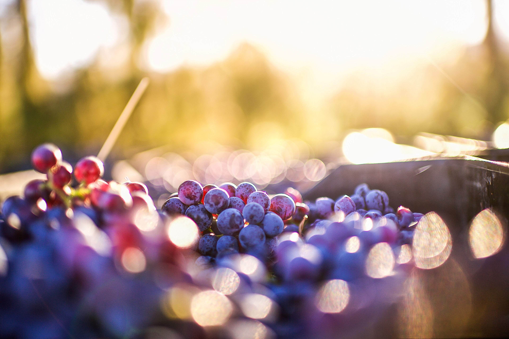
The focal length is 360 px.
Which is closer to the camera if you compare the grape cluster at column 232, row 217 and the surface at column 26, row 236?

surface at column 26, row 236

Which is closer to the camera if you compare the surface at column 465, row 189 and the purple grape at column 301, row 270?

purple grape at column 301, row 270

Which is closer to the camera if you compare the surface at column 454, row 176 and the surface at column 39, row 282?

surface at column 39, row 282

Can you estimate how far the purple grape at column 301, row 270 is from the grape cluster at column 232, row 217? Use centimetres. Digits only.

5.7

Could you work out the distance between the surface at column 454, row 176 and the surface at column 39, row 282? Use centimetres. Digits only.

24.9

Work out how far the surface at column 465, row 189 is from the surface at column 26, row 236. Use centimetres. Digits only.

25.7

